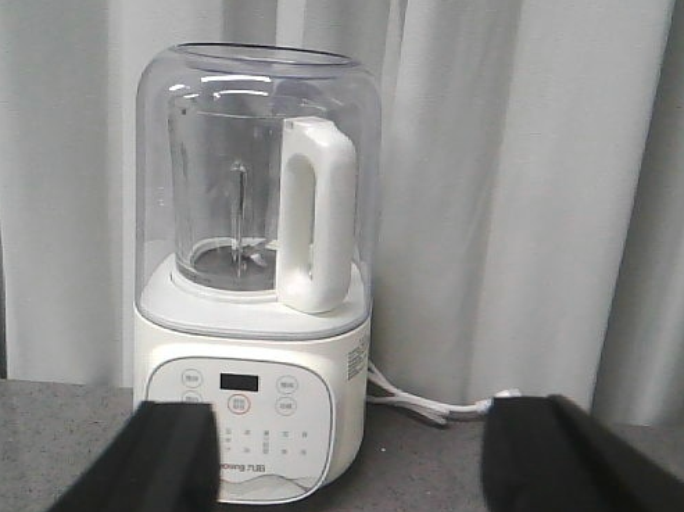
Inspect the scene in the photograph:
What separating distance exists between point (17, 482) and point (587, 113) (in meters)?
0.610

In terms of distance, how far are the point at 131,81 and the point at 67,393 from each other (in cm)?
33.1

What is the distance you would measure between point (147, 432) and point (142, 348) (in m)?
0.471

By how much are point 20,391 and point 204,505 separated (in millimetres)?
714

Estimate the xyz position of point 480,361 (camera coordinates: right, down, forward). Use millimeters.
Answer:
(150, 113, 741)

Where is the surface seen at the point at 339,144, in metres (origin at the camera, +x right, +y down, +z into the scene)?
(-0.002, -0.082, 0.507)

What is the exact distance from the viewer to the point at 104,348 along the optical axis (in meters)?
0.748

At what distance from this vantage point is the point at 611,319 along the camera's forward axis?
726mm

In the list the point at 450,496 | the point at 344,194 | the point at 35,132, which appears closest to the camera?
the point at 344,194

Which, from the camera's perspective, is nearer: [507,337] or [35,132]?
[35,132]

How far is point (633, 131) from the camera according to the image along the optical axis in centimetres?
64.6

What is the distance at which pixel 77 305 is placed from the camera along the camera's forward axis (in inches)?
28.62

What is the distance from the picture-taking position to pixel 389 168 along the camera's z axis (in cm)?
66.7

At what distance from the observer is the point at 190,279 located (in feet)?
1.916

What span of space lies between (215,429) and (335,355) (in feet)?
1.430

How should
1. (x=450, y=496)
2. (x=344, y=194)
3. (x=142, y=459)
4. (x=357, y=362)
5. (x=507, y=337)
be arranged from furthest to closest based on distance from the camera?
(x=507, y=337) > (x=450, y=496) > (x=357, y=362) > (x=344, y=194) > (x=142, y=459)

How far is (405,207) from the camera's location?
2.236ft

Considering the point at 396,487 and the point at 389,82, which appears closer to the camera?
the point at 396,487

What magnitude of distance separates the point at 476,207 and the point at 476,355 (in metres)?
0.164

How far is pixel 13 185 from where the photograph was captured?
674 mm

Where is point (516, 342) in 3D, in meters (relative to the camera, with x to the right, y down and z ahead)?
(0.185, 0.091, 0.729)

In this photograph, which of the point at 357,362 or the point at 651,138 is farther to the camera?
the point at 651,138

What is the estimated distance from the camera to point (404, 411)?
28.91 inches
